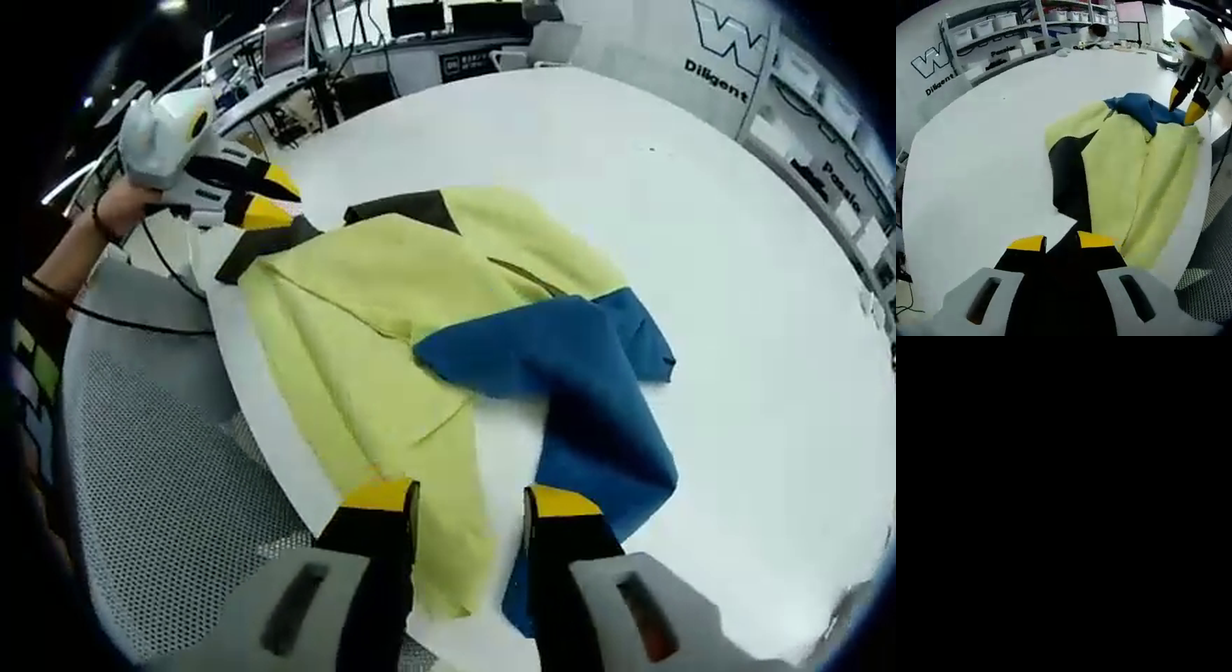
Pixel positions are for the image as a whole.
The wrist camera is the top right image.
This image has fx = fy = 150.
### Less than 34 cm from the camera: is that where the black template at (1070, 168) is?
Yes

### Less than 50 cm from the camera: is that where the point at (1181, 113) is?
Yes

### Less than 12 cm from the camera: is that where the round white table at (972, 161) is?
No

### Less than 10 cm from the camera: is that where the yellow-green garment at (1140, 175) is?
No

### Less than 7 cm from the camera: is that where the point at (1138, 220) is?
No

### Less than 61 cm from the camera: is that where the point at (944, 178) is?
Yes

